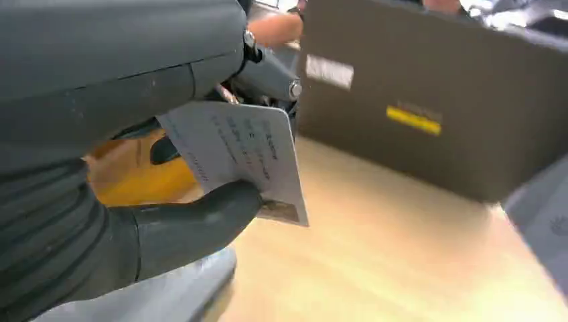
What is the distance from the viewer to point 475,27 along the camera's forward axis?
0.271 meters

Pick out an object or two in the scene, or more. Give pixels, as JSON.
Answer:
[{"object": "card", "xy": [235, 157]}]
